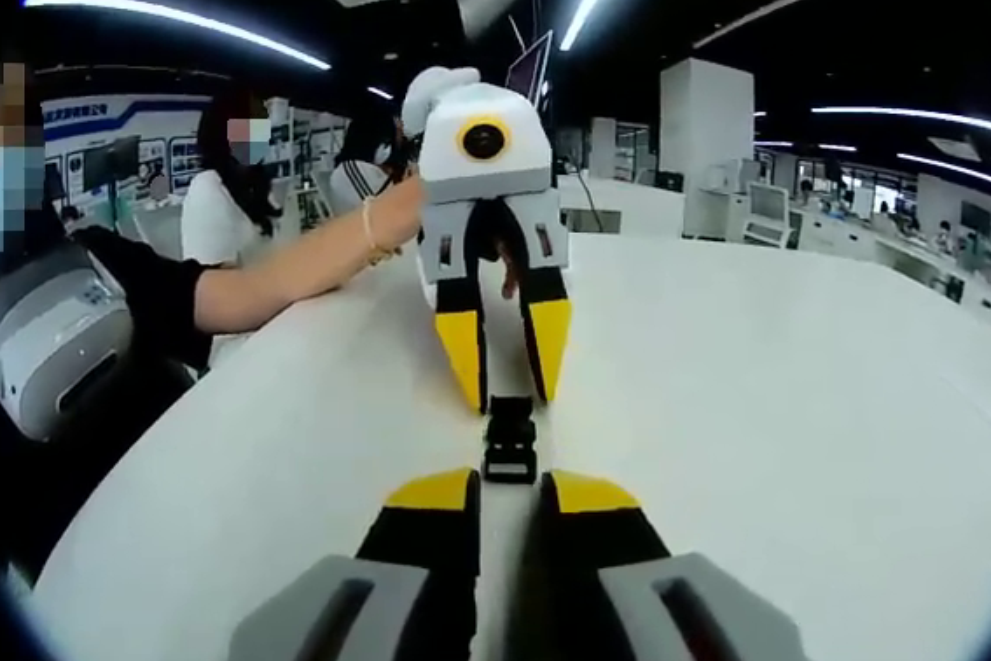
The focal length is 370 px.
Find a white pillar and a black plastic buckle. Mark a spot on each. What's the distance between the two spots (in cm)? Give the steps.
White pillar: at (706, 105), depth ≈ 392.8 cm
Black plastic buckle: at (509, 439), depth ≈ 15.5 cm
Difference across the image ≈ 386.0 cm
Depth difference = 392.8 - 15.5 = 377.3 cm
Distance = √(difference across the image² + depth difference²) = √(386.0² + 377.3²) = 539.8 cm
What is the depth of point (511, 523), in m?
0.121
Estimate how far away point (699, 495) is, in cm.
12.7
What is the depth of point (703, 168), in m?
4.211
